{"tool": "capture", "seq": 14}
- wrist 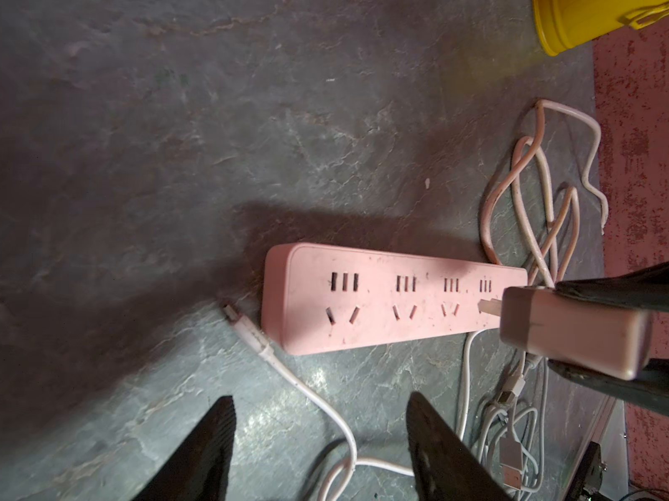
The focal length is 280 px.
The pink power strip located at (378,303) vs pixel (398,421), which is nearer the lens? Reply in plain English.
I'd say the pink power strip located at (378,303).

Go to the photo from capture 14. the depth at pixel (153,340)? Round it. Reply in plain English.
Pixel (153,340) sits about 11 cm away.

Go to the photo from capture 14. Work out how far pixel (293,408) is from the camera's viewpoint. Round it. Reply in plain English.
It's roughly 15 cm from the lens.

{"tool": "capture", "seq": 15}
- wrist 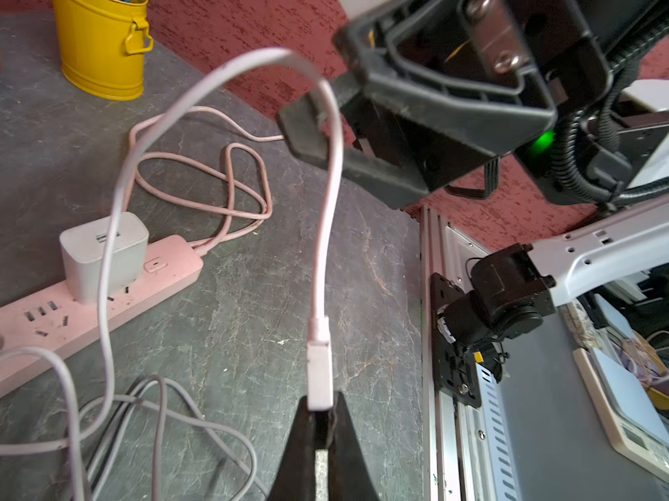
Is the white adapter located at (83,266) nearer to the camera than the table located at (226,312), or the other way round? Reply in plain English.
The white adapter, I think.

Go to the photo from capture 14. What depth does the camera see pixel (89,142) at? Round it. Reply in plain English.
Somewhere near 9 cm.

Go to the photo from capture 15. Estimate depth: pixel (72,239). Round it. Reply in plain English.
The depth is 17 cm.

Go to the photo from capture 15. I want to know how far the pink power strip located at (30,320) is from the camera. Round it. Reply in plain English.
Depth: 18 cm.

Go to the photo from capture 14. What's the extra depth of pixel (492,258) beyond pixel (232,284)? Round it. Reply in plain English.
The gap is 14 cm.

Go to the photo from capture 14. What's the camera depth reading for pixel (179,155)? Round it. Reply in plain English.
Roughly 11 cm.

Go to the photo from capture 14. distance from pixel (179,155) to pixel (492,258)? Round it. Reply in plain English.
I get 26 cm.

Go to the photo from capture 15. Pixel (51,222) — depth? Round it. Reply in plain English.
It's 25 cm away.

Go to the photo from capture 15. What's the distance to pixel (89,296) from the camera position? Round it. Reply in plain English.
Roughly 19 cm.

